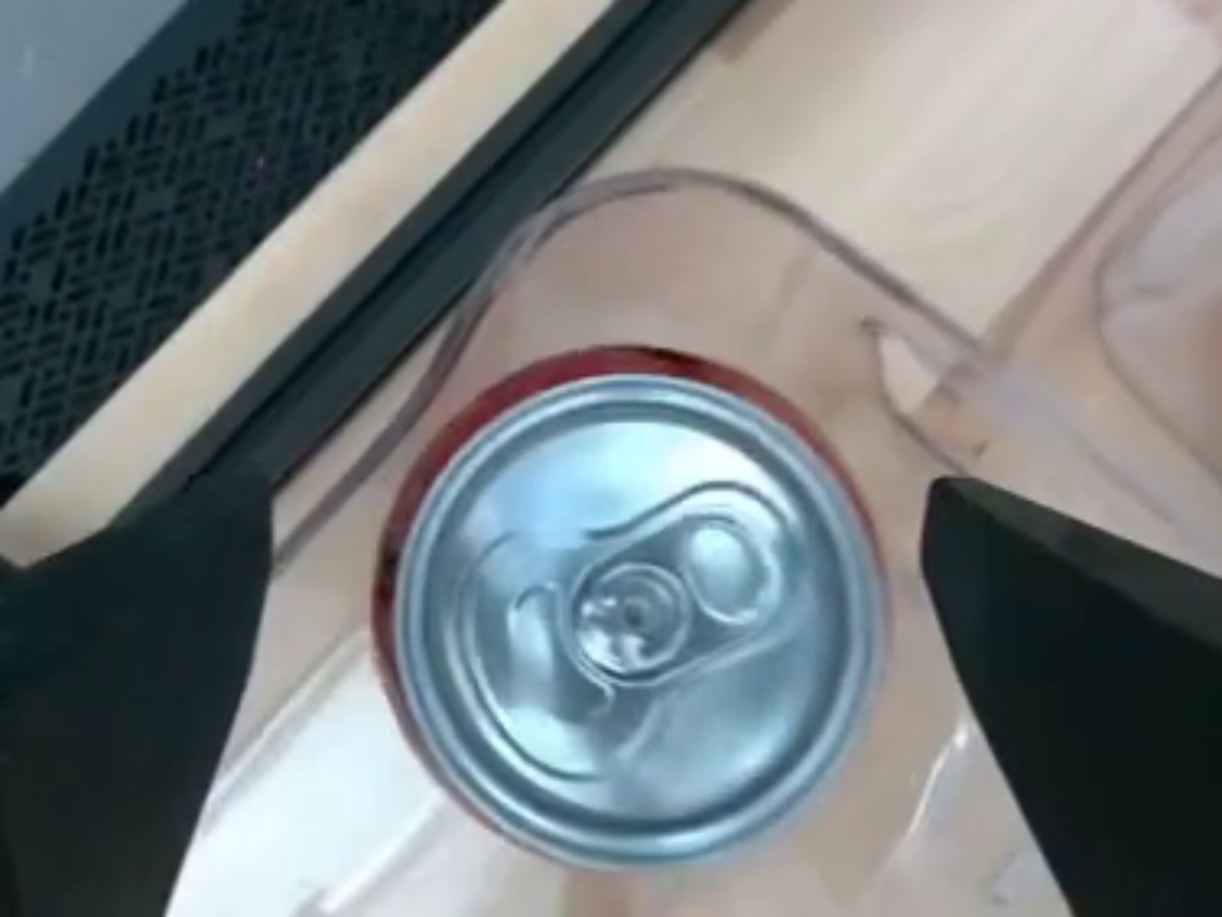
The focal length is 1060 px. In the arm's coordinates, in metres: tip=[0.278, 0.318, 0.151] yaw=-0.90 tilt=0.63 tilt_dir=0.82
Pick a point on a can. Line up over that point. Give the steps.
Can: pixel (625, 593)
Spot straight below the gripper: (607, 528)
Error right in the image: about 0.001 m
Error up in the image: about -0.006 m
Image right, in the arm's axes = (cos(yaw), sin(yaw)) = (cos(-0.90), sin(-0.90)) = (0.622, -0.783)
Image up, in the arm's axes = (-sin(yaw), cos(yaw)) = (0.783, 0.622)
Move = error right * image right + error up * image up = 0.001 * (0.622, -0.783) + (-0.006) * (0.783, 0.622) = (-0.004, -0.005) m
Target = tip + move = (0.278, 0.318) + (-0.004, -0.005) = (0.274, 0.313) m
Length of the move = sqrt((-0.004)^2 + (-0.005)^2) = 0.006 m
Lined up before moving (within 0.02 m)? 0.006 < 0.02, so yes
